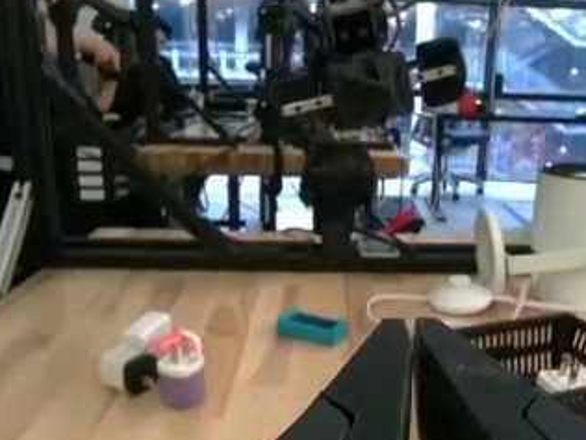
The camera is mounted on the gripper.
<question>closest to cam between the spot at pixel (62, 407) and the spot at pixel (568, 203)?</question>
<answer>The spot at pixel (62, 407).</answer>
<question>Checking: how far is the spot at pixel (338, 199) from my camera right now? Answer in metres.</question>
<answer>Roughly 0.751 m.</answer>
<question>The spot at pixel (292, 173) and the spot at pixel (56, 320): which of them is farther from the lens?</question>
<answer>The spot at pixel (292, 173).</answer>
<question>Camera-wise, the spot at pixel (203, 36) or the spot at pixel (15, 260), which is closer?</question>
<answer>The spot at pixel (15, 260).</answer>
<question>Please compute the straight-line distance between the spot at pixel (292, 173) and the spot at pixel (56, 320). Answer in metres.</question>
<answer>Roughly 1.100 m.</answer>
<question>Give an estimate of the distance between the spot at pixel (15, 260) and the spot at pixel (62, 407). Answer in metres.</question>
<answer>Roughly 0.308 m.</answer>
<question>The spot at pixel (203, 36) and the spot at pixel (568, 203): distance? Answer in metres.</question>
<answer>Roughly 3.255 m.</answer>
